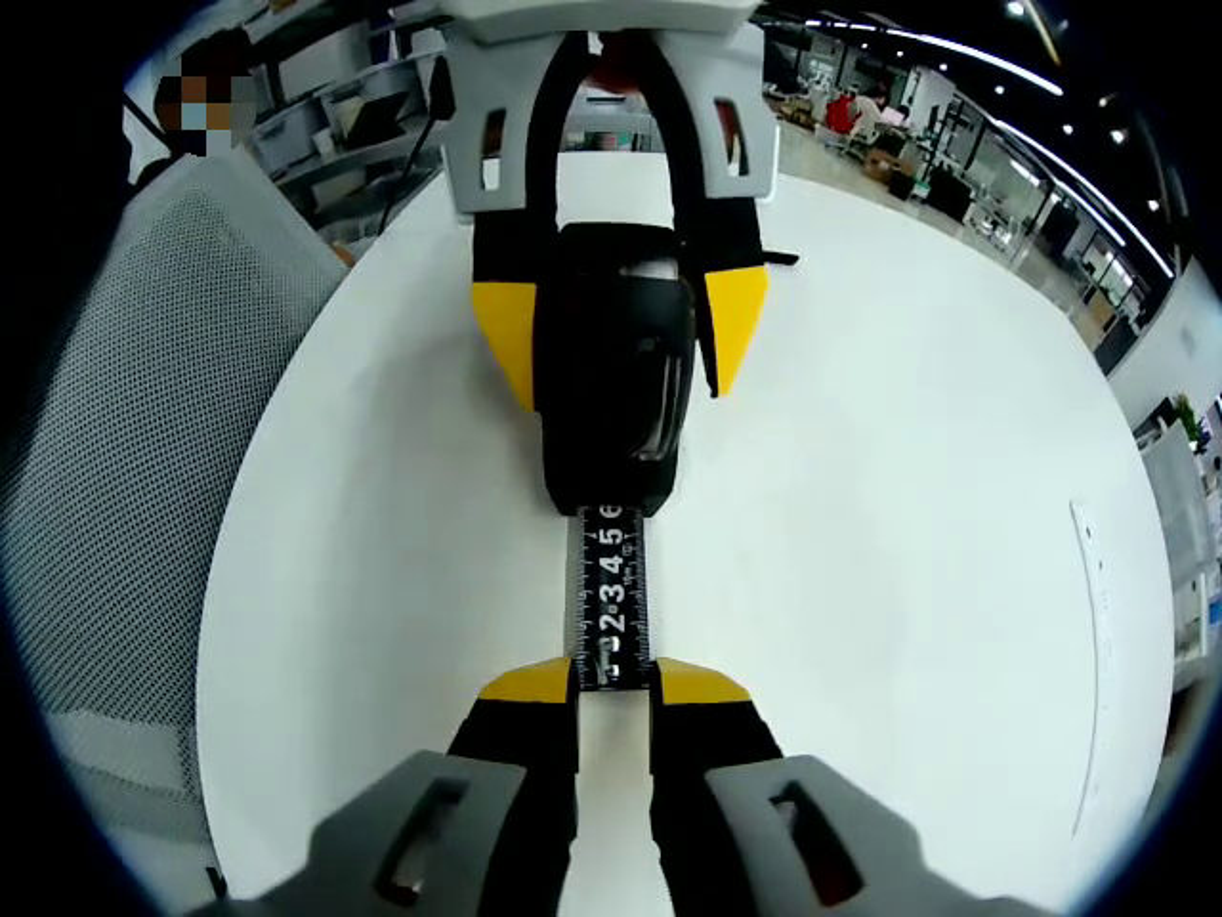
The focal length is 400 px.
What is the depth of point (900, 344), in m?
0.214
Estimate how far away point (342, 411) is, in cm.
17.1
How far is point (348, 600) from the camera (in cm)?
12.8
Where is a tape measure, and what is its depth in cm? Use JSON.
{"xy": [613, 612], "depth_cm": 12.4}
